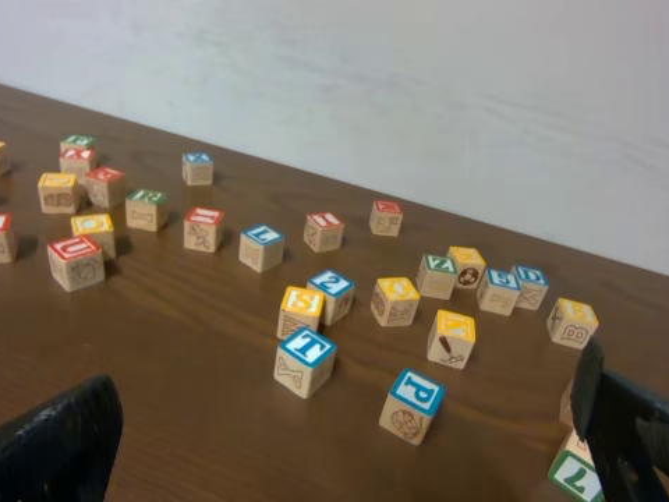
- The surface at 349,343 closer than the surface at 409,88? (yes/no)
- yes
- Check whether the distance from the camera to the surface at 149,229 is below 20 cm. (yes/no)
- no
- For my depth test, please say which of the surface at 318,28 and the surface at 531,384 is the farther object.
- the surface at 318,28
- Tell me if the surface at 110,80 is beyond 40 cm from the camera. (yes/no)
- yes
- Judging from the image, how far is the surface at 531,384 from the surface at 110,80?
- 69.7 cm
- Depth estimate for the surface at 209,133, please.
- 67.4 cm
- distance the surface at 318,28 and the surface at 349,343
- 40.6 cm
